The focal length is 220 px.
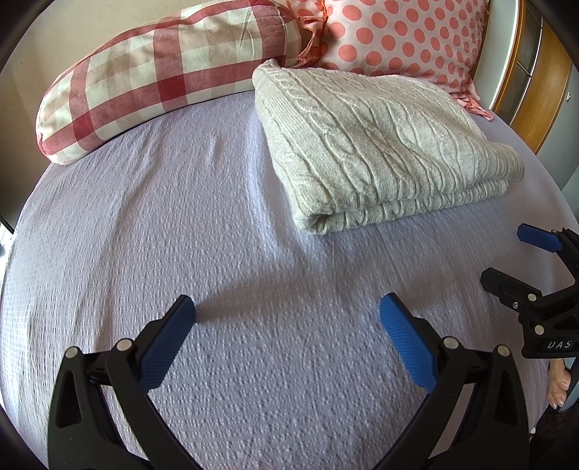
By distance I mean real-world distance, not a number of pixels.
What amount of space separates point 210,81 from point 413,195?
0.256 meters

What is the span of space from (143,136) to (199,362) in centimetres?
24.6

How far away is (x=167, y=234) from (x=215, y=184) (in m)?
0.051

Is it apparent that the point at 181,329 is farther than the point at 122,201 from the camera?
No

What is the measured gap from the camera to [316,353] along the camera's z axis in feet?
0.327

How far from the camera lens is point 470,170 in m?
0.118

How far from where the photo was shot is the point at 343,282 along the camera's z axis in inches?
4.71

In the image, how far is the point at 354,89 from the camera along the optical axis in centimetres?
13.9

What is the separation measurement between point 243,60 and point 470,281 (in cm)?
31.9

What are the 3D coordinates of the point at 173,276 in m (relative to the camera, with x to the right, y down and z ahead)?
(-0.070, 0.024, 0.120)

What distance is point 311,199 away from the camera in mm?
110

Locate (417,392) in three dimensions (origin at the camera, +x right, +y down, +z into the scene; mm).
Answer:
(70, 85, 84)

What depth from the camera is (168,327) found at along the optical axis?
77mm

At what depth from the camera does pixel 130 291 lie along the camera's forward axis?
0.368ft

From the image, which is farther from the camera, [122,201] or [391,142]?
[122,201]

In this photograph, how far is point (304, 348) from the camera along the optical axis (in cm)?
10.1

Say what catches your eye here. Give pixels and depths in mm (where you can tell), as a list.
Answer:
- grey cable-knit sweater (380, 144)
- lilac bedspread (180, 224): 139 mm
- pink polka-dot pillow (398, 32)
- red-and-white checked pillow (163, 72): 174 mm

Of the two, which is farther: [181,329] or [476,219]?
[476,219]
